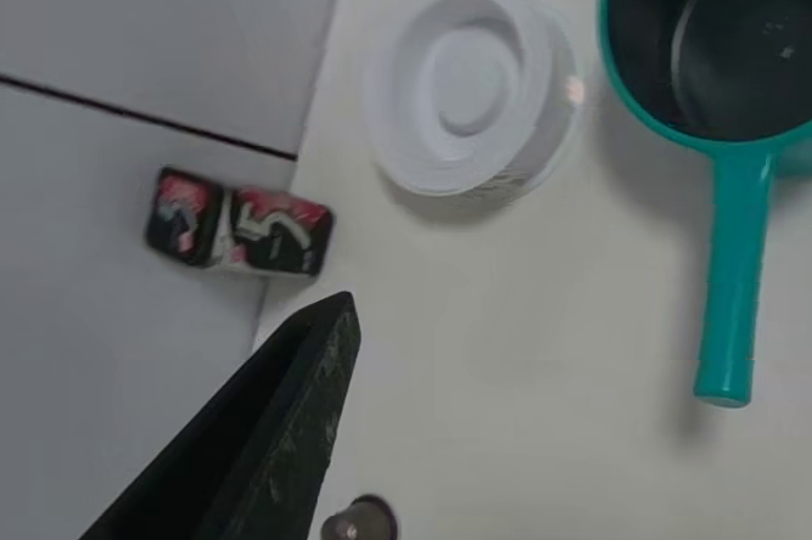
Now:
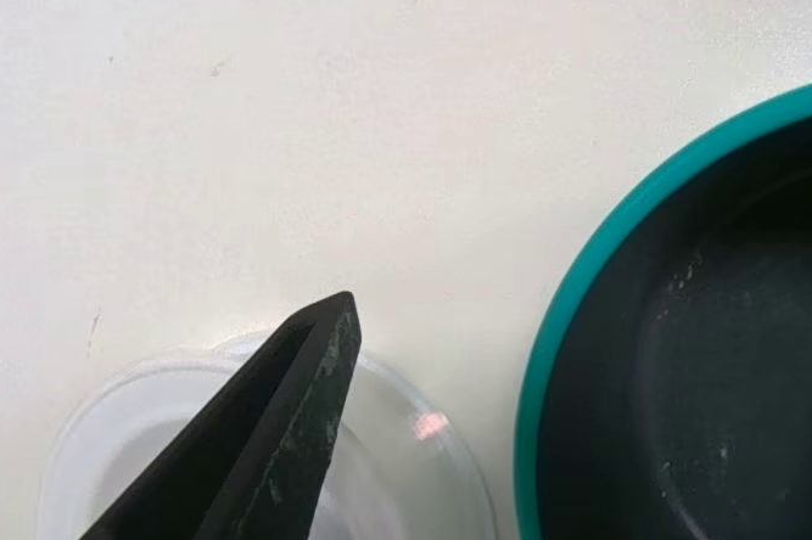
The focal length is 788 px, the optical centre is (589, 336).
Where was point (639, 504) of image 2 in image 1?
[659, 74]
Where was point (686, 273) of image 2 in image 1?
out of view
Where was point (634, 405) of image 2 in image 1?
[673, 35]
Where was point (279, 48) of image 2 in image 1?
out of view
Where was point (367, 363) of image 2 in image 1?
[550, 10]
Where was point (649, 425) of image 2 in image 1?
[677, 49]
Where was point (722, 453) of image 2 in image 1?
[708, 68]
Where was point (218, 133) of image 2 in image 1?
out of view
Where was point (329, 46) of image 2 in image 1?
out of view
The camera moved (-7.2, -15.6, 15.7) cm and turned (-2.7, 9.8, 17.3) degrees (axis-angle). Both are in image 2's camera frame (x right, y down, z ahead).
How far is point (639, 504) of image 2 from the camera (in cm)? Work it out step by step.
Same point in image 1: (659, 74)
Lens distortion: small
Without the rotation = (659, 74) rotated by (2.7, -9.8, -17.3) degrees = (437, 41)
Disparity in y = 41 - 504 = -463 px
Pixels from centre = 41 - 336 = -295 px
Depth = (focal length * move down - pixels from centre * move ahead) / disparity = (788 * (-15.6) - (-295) * 15.7) / (-463) = (-12292.8 - (-4631.5)) / (-463) = -7661.3 / (-463) = 16.5 cm
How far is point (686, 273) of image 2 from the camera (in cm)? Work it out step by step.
Same point in image 1: out of view, so can't triangulate
Depth ≈ 16.6 cm
